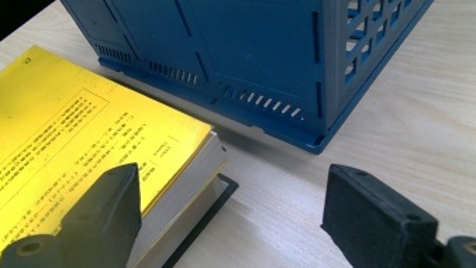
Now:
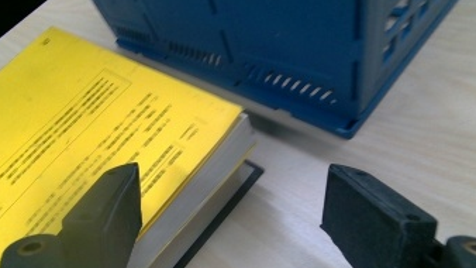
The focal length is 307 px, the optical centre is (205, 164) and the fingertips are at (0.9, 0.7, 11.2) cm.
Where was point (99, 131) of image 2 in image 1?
[77, 149]
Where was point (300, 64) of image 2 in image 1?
[271, 83]
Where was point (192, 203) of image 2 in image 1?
[165, 218]
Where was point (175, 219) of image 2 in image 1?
[148, 233]
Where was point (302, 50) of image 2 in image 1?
[270, 70]
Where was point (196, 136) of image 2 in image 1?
[168, 153]
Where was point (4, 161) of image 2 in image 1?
out of view
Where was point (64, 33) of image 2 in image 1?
[46, 52]
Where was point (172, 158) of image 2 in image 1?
[146, 174]
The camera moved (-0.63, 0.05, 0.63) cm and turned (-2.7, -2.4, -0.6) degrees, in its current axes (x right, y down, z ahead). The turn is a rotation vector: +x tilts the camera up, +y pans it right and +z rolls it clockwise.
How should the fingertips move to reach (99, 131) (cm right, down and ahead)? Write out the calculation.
Match in image 1: (77, 149)
Lens distortion: small
Without the rotation = (77, 149) rotated by (2.7, 2.4, 0.6) degrees = (92, 134)
Disparity in x = 92 - 99 = -7 px, too small to triangulate
Depth by eye: about 15.8 cm
Right of the camera = (x - centre x) * depth / focal length = (99 - 205) * 15.8 / 307 = -5.5 cm
Down from the camera = (y - centre y) * depth / focal length = (131 - 164) * 15.8 / 307 = -1.7 cm
Offset = (right, down, depth) - fingertips = (-5.5, -1.7, 15.8) - (0.9, 0.7, 11.2) = (-6.4, -2.4, 4.6) cm
Would closing now pinch that exact spot? no
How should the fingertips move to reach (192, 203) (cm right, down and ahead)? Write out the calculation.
Match in image 1: (165, 218)
Lens distortion: small
Without the rotation = (165, 218) rotated by (2.7, 2.4, 0.6) degrees = (178, 203)
Disparity in x = 178 - 192 = -14 px
Pixels from centre = 178 - 205 = -27 px
Depth = (focal length * move right - pixels from centre * move ahead) / disparity = (307 * (-0.63) - (-27) * 0.63) / (-14) = (-193.41 - (-17.01)) / (-14) = -176.4 / (-14) = 12.6 cm
Right of the camera = (x - centre x) * depth / focal length = (192 - 205) * 12.6 / 307 = -0.5 cm
Down from the camera = (y - centre y) * depth / focal length = (203 - 164) * 12.6 / 307 = 1.6 cm
Offset = (right, down, depth) - fingertips = (-0.5, 1.6, 12.6) - (0.9, 0.7, 11.2) = (-1.4, 0.9, 1.4) cm
Would closing now pinch that exact spot? maybe
